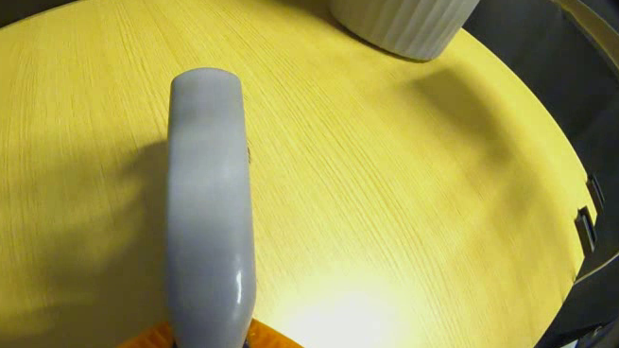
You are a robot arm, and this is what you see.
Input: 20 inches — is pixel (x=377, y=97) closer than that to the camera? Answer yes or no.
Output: Yes.
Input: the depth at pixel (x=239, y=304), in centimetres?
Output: Around 8.7 centimetres.
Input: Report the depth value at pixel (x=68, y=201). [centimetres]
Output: Around 15.0 centimetres.
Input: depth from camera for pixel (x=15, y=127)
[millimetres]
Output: Around 155 millimetres.
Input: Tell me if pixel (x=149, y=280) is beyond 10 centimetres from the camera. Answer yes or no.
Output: Yes.
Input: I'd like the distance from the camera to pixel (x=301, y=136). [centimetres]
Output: Around 23.1 centimetres.
